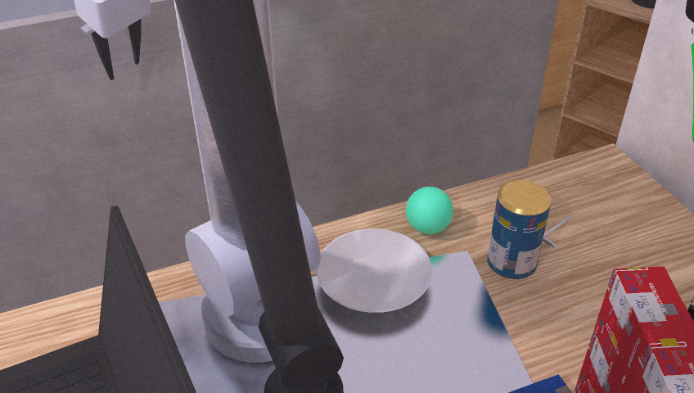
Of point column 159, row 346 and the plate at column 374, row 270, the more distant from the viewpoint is the plate at column 374, row 270.
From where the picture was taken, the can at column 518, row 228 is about nine hundred thirty-two millimetres away.
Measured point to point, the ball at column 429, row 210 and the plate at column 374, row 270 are one hundred eleven millimetres apart.
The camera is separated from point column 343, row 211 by one thousand three hundred ninety-two millimetres.
